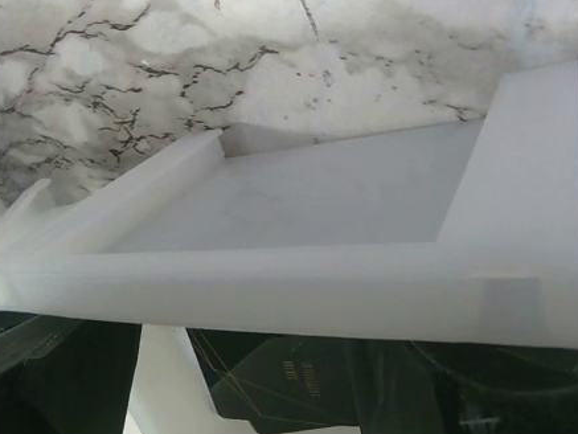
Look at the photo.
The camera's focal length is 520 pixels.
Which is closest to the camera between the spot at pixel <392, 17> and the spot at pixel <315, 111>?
spot at pixel <392, 17>
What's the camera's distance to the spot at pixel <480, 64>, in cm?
11.6
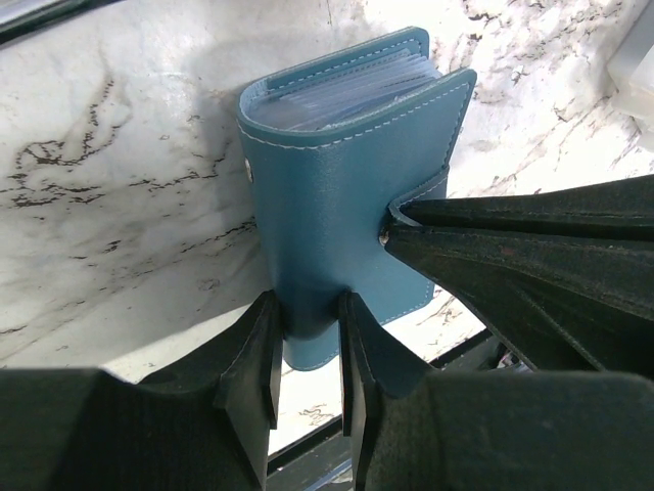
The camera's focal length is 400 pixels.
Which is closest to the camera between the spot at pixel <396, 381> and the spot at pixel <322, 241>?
spot at pixel <396, 381>
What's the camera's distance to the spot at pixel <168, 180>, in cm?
10.7
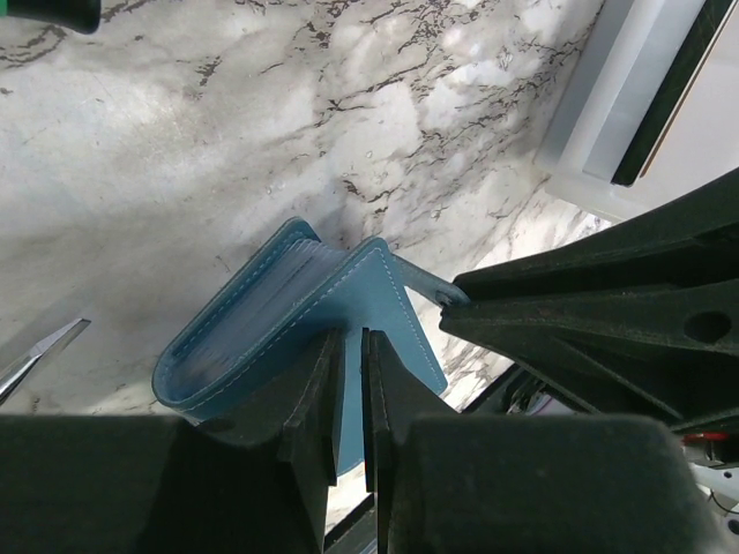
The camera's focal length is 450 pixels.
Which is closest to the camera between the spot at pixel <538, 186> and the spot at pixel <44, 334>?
spot at pixel <44, 334>
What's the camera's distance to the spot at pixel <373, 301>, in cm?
15.1
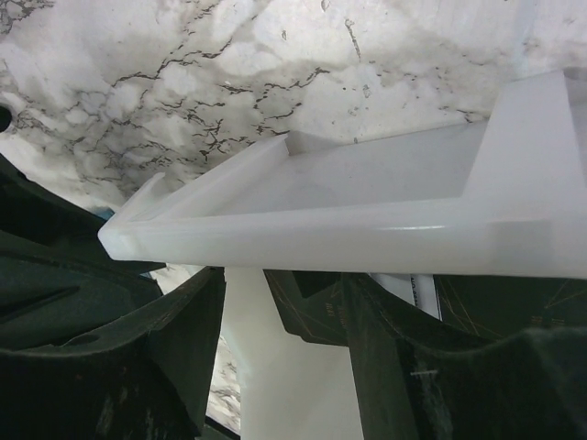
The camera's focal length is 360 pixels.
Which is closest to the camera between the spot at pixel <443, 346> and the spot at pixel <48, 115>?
spot at pixel <443, 346>
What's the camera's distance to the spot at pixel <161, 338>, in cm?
8.0
